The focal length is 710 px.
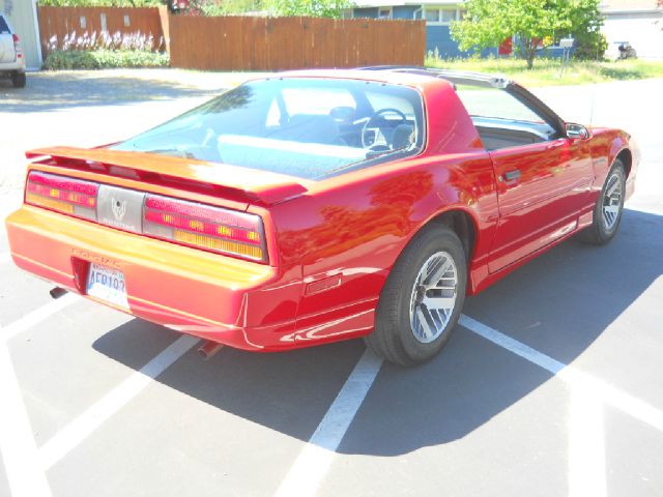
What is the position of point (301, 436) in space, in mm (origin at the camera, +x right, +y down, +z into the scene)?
(-129, 820, 3082)

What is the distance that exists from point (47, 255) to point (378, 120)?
72.8 inches

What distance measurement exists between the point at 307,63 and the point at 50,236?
26.2 m

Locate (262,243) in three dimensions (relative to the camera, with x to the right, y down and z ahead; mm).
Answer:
(-275, -19, 2818)

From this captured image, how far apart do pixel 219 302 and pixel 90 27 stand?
87.8ft

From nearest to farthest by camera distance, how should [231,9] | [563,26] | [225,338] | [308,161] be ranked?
[225,338] → [308,161] → [563,26] → [231,9]

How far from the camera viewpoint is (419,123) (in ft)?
12.3

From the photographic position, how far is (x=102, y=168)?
3320 mm

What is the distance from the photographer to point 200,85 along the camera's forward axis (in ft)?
66.9

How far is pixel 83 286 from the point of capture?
3.36m

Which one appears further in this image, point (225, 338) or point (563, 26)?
point (563, 26)

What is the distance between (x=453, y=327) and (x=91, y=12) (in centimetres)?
2634

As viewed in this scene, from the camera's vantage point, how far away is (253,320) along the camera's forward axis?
2828mm

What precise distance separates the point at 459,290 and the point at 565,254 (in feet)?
7.44

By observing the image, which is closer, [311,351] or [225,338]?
[225,338]

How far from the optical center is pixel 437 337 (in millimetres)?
3750

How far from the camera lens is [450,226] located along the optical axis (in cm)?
386

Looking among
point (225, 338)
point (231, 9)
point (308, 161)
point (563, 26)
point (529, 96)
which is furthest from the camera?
point (231, 9)

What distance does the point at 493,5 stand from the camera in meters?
29.0

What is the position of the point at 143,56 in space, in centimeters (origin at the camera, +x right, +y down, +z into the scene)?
(-688, -703, 2588)

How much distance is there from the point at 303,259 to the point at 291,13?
29.2 meters

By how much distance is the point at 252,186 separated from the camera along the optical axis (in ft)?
9.17
